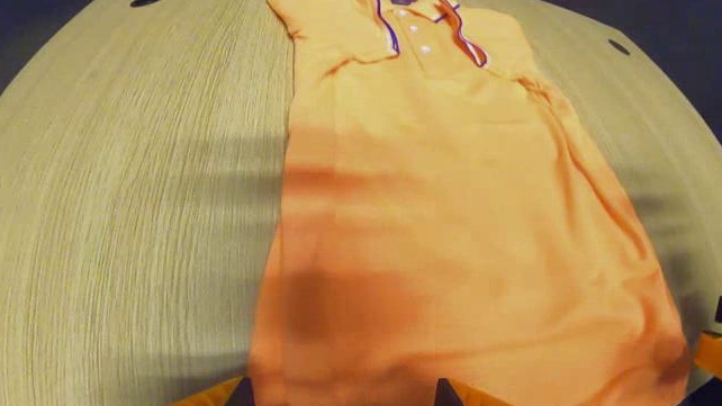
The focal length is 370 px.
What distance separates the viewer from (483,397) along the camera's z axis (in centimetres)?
11.8

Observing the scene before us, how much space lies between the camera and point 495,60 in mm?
351

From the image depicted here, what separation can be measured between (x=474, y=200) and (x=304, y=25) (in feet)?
0.895

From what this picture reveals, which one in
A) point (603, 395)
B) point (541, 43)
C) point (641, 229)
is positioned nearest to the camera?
point (603, 395)

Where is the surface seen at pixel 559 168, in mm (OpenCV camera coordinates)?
(164, -37, 266)

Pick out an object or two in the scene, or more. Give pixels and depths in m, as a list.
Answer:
- wooden table (109,199): 0.209 m
- orange polo shirt (435,199): 0.232 m

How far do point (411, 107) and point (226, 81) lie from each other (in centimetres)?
16.1

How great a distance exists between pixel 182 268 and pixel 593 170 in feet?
1.072

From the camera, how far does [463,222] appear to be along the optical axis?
8.84 inches

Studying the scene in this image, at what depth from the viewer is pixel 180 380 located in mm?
155

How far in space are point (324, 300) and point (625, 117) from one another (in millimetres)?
440

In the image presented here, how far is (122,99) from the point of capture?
26.5 centimetres

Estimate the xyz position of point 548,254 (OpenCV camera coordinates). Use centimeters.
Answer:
(12.7, 3.6, 21.7)

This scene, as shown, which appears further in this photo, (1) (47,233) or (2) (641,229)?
(2) (641,229)

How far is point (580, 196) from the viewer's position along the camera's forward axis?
24.9cm

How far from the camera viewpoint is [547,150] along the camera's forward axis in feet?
0.904

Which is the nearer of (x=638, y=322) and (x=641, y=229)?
(x=638, y=322)

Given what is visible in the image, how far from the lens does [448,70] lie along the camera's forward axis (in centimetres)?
32.8
